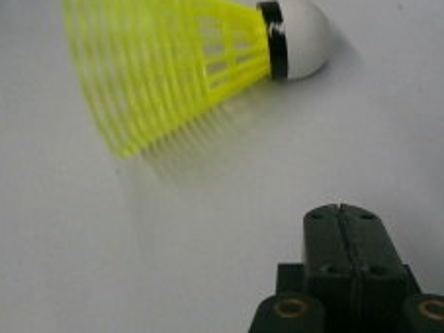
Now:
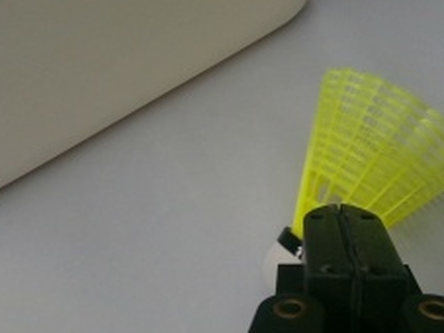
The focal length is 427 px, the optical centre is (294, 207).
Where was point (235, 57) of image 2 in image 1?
out of view
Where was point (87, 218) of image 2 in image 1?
out of view
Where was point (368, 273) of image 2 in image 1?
on the gripper
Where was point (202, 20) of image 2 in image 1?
out of view
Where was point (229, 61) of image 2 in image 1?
out of view
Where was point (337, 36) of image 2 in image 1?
out of view
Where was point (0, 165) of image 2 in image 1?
out of view
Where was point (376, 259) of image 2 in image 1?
on the gripper
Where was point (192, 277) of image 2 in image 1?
out of view
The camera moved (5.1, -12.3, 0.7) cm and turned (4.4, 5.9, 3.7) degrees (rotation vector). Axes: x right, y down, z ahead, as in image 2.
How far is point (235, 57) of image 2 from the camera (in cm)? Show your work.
Same point in image 1: out of view, so can't triangulate
Estimated depth: about 22.9 cm
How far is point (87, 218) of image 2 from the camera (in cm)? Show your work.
Same point in image 1: out of view, so can't triangulate
Estimated depth: about 20.0 cm
